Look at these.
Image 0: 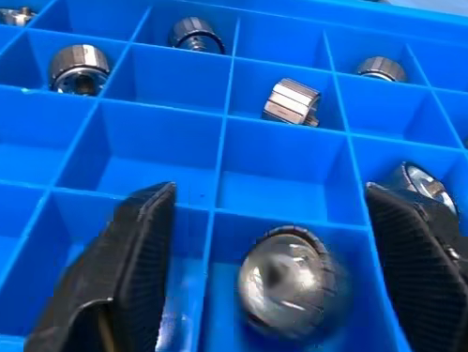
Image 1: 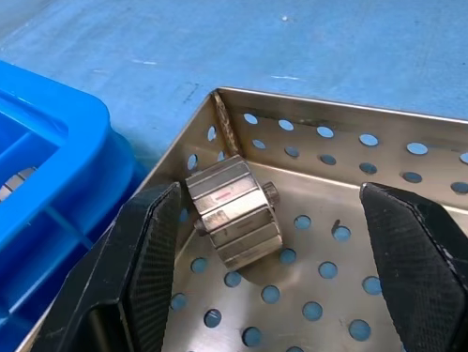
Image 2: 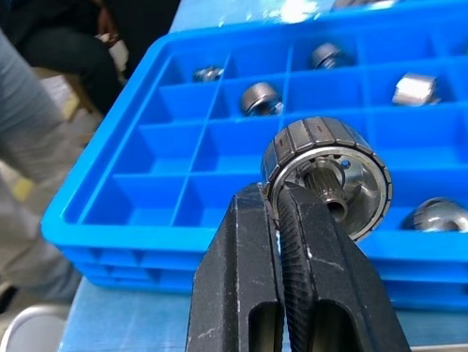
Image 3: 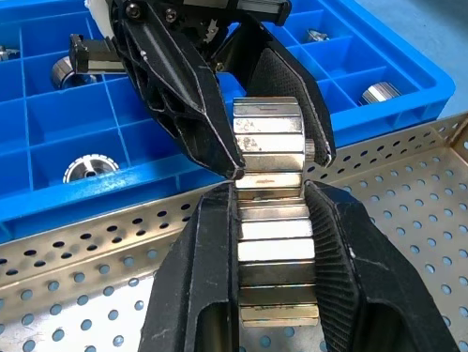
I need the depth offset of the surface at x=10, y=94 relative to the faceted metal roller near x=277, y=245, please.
21.1cm.
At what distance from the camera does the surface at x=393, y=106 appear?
24.9cm.
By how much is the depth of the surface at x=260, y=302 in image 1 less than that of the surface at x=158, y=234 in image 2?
5.4cm.
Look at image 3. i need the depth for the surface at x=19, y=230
18.8cm.
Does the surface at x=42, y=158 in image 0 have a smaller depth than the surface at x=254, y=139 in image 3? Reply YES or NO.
NO.
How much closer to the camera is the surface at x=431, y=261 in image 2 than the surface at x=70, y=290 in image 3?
6.1cm.
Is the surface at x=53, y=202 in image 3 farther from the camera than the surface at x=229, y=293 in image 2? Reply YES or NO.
YES.
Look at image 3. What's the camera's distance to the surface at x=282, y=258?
8.3cm.
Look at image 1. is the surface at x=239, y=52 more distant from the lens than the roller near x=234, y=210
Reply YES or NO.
YES.
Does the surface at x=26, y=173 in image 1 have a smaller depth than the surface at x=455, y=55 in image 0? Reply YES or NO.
YES.
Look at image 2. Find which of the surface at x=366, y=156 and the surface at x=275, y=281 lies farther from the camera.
The surface at x=366, y=156.
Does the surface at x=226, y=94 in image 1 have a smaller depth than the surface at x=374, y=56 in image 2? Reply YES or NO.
YES.
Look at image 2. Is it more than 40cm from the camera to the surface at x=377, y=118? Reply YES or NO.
NO.
